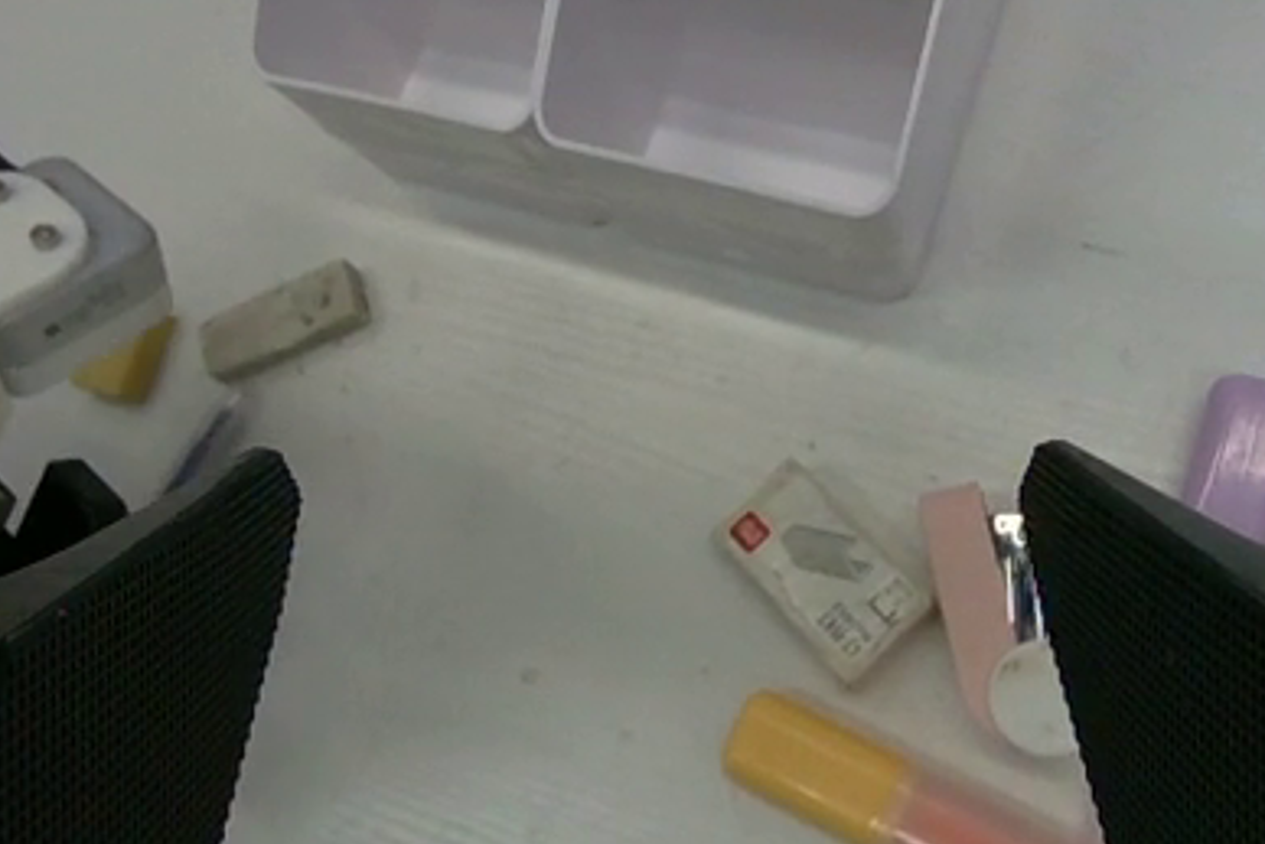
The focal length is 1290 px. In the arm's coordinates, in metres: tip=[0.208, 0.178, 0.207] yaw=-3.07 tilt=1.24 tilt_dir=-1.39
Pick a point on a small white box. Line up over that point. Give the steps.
Small white box: pixel (826, 565)
Spot straight below the gripper: (889, 613)
Gap right in the image ≈ -0.015 m
Gap up in the image ≈ 0.013 m
Image right, in the arm's axes = (cos(yaw), sin(yaw)) = (cos(-3.07), sin(-3.07)) = (-0.997, -0.072)
Image up, in the arm's axes = (-sin(yaw), cos(yaw)) = (0.072, -0.997)
Move = gap right · image right + gap up · image up = -0.015 · (-0.997, -0.072) + 0.013 · (0.072, -0.997) = (0.016, -0.012) m
Goal = tip + move = (0.208, 0.178) + (0.016, -0.012) = (0.224, 0.166) m
Length of the move = √(0.016² + (-0.012)²) = 0.02000 m
Lined up before moving (within 0.02 m)? 0.02000 ≥ 0.02, so no
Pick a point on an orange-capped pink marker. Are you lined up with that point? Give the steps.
Orange-capped pink marker: pixel (921, 816)
Spot straight below the gripper: (889, 613)
Gap right in the image ≈ 0.005 m
Gap up in the image ≈ -0.046 m
Image right, in the arm's axes = (cos(yaw), sin(yaw)) = (cos(-3.07), sin(-3.07)) = (-0.997, -0.072)
Image up, in the arm's axes = (-sin(yaw), cos(yaw)) = (0.072, -0.997)
Move = gap right · image right + gap up · image up = 0.005 · (-0.997, -0.072) + (-0.046) · (0.072, -0.997) = (-0.008, 0.046) m
Goal = tip + move = (0.208, 0.178) + (-0.008, 0.046) = (0.200, 0.224) m
Length of the move = √((-0.008)² + 0.046²) = 0.047 m
Lined up (within 0.02 m)? 0.047 ≥ 0.02, so no
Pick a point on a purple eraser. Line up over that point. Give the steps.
Purple eraser: pixel (1247, 448)
Spot straight below the gripper: (889, 613)
Gap right in the image ≈ 0.087 m
Gap up in the image ≈ 0.036 m
Image right, in the arm's axes = (cos(yaw), sin(yaw)) = (cos(-3.07), sin(-3.07)) = (-0.997, -0.072)
Image up, in the arm's axes = (-sin(yaw), cos(yaw)) = (0.072, -0.997)
Move = gap right · image right + gap up · image up = 0.087 · (-0.997, -0.072) + 0.036 · (0.072, -0.997) = (-0.084, -0.042) m
Goal = tip + move = (0.208, 0.178) + (-0.084, -0.042) = (0.124, 0.136) m
Length of the move = √((-0.084)² + (-0.042)²) = 0.094 m
Lined up before moving (within 0.02 m)? 0.094 ≥ 0.02, so no
